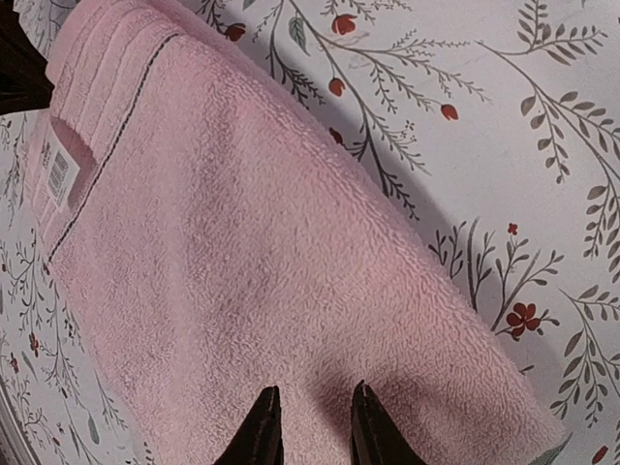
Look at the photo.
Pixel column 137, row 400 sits 12.6 cm from the camera.
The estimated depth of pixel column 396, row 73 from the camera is 11.4 cm.
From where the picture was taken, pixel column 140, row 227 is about 12.5 cm away.
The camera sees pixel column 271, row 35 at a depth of 13.0 cm.
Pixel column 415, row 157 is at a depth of 11.2 cm.
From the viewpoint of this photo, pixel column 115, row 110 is 12.6 cm away.
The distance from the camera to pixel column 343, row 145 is 11.9 cm.
